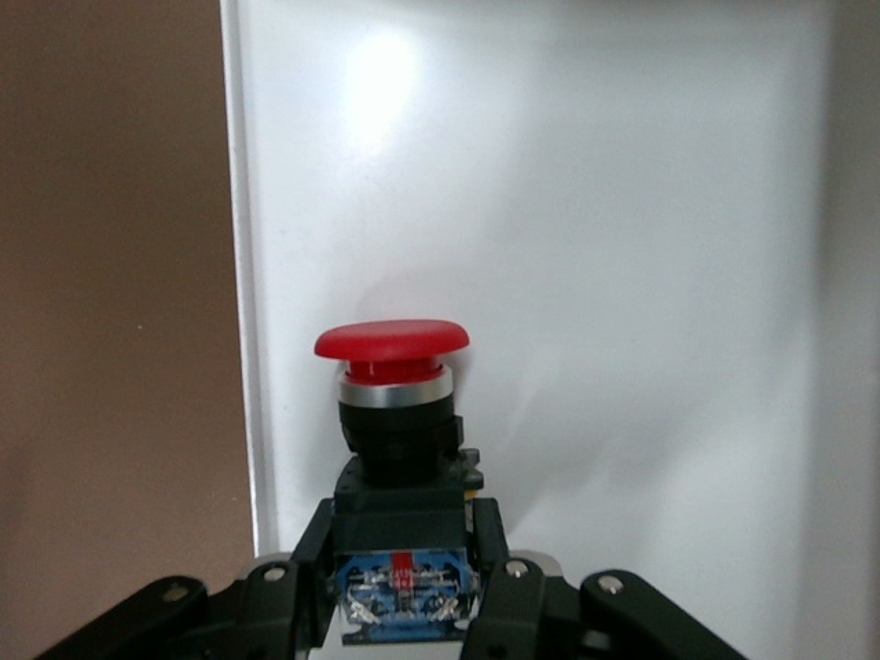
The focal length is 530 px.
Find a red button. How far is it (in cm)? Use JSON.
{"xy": [387, 351], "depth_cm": 13.2}
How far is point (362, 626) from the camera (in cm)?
13.3
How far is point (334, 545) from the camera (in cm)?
13.1
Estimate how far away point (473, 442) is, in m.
0.177
